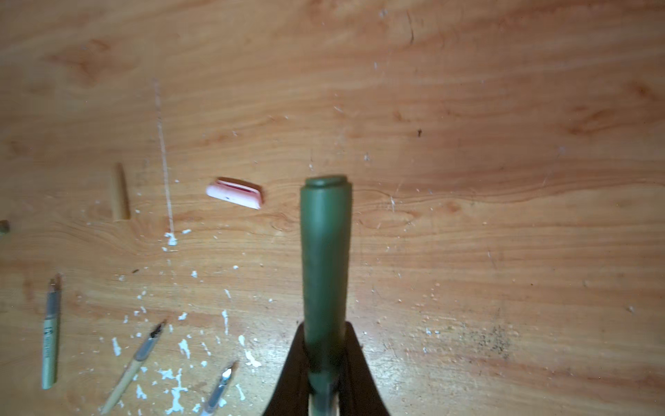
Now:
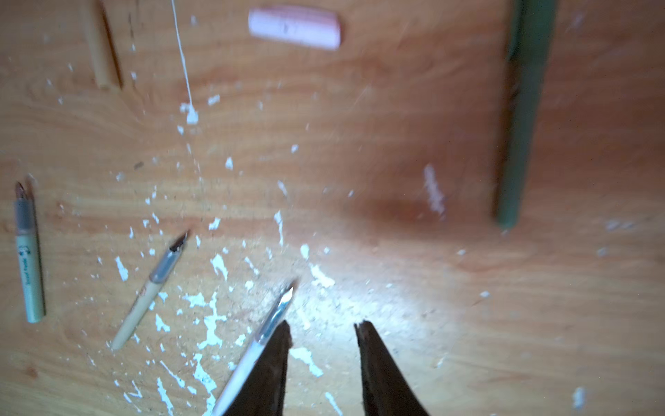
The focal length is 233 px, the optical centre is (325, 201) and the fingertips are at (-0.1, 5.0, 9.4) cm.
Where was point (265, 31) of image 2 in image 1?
[216, 196]
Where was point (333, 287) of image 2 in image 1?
[260, 368]
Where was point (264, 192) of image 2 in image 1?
[216, 296]
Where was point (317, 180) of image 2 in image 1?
[249, 290]
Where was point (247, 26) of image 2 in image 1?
[206, 192]
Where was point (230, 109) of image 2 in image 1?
[196, 238]
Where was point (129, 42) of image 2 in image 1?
[136, 190]
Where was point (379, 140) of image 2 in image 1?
[287, 265]
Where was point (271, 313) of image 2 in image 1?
[217, 386]
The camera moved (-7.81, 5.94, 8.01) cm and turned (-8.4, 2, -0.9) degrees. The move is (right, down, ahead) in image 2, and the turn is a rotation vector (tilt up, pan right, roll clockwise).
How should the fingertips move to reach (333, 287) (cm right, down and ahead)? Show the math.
Match in image 1: (260, 368)
Lens distortion: small
Corrected for the turn = (260, 368) rotated by (8.4, -2, 0.9) degrees = (255, 321)
Disparity in x = 255 - 333 = -78 px
Pixels from centre = 255 - 325 = -70 px
Depth = (focal length · move right - pixels from centre · move ahead) / disparity = (233 · (-7.81) - (-70) · 8.01) / (-78) = (-1819.73 - (-560.7)) / (-78) = -1259.03 / (-78) = 16.1 cm
Right of the camera ≈ 0.6 cm
Down from the camera ≈ 5.6 cm
Offset = (right, down, depth) - fingertips = (0.6, 5.6, 16.1) - (-0.1, 5.0, 9.4) = (0.7, 0.6, 6.7) cm
Would closing now pinch that exact spot? no
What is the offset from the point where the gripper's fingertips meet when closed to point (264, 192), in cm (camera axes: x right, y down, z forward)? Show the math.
Match in image 1: (216, 296)
Lens distortion: small, but non-square pixels can throw off triangulation
Depth by eye ≈ 16.5 cm
Right of the camera = (x - centre x) · depth / focal length = (264 - 325) · 16.5 / 233 = -4.3 cm
Down from the camera = (y - centre y) · depth / focal length = (192 - 201) · 16.5 / 233 = -0.6 cm
Offset = (right, down, depth) - fingertips = (-4.3, -0.6, 16.5) - (-0.1, 5.0, 9.4) = (-4.2, -5.6, 7.1) cm
Would closing now pinch that exact spot? no
